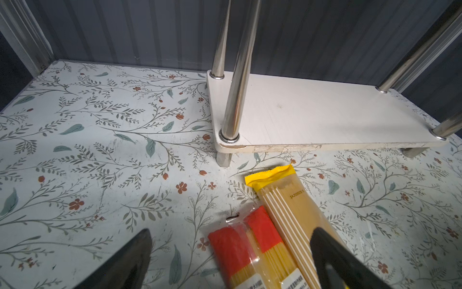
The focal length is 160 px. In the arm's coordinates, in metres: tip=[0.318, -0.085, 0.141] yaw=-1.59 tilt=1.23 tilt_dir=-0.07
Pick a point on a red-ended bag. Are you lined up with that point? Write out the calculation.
Red-ended bag: pixel (232, 247)
Going straight down, the gripper lands at: (212, 274)
Gap right in the image ≈ 0.019 m
Gap up in the image ≈ 0.019 m
Image right, in the arm's axes = (cos(yaw), sin(yaw)) = (cos(-1.59), sin(-1.59)) = (-0.019, -1.000)
Image up, in the arm's axes = (-sin(yaw), cos(yaw)) = (1.000, -0.019)
Move = gap right × image right + gap up × image up = 0.019 × (-0.019, -1.000) + 0.019 × (1.000, -0.019) = (0.019, -0.019) m
Goal = tip + move = (0.318, -0.085) + (0.019, -0.019) = (0.337, -0.104) m
Distance to move = √(0.019² + (-0.019)²) = 0.027 m
Lined up (within 0.02 m)? 0.027 ≥ 0.02, so no
